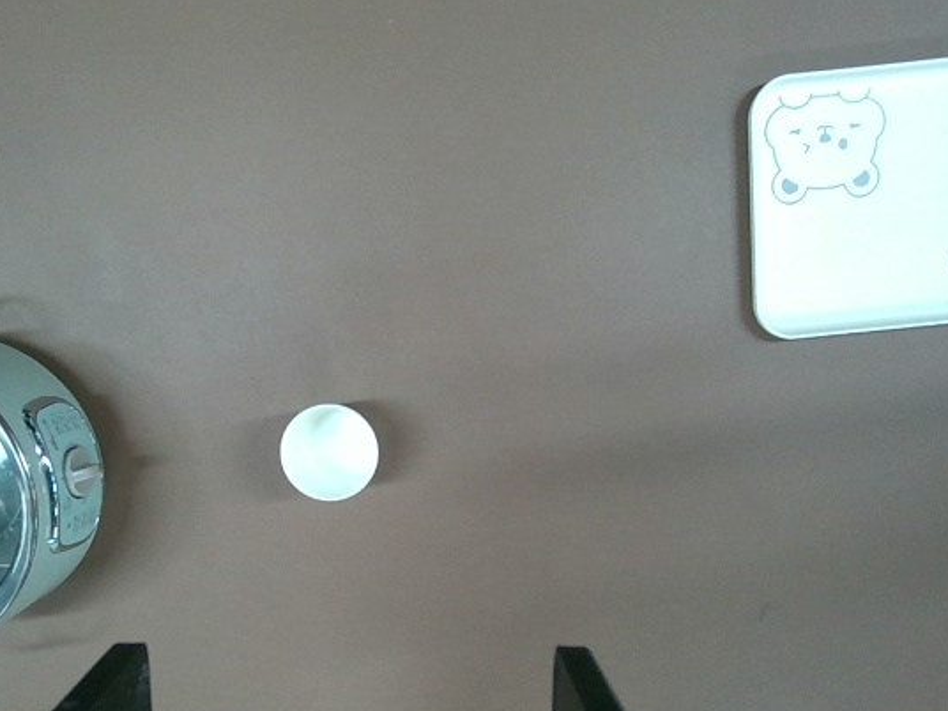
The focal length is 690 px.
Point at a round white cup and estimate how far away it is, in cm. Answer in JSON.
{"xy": [328, 448], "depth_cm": 60.7}
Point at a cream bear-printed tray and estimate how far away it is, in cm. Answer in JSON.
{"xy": [851, 144], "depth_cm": 58.5}
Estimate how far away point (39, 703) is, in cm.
66.0
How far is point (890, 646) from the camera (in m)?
0.650
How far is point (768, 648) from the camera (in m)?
0.650
